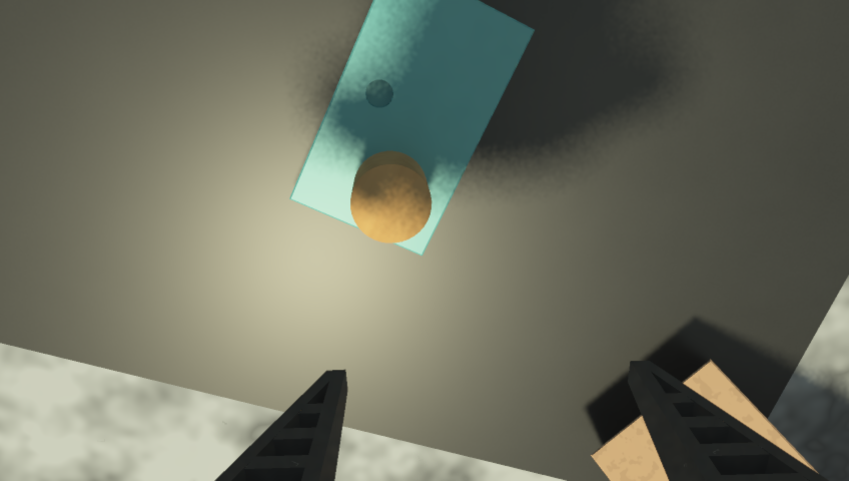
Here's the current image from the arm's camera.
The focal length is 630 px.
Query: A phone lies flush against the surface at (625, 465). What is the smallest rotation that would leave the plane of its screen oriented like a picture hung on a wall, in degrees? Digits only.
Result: 48
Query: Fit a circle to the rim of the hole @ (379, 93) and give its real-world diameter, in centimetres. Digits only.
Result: 0.8
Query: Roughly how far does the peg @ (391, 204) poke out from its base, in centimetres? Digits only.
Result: 2.0
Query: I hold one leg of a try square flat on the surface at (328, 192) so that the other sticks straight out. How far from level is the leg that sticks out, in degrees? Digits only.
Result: 90
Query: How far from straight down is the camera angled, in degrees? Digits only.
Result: 19
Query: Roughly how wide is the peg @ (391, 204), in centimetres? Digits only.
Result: 2.3
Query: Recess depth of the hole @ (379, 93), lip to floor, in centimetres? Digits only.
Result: 0.4
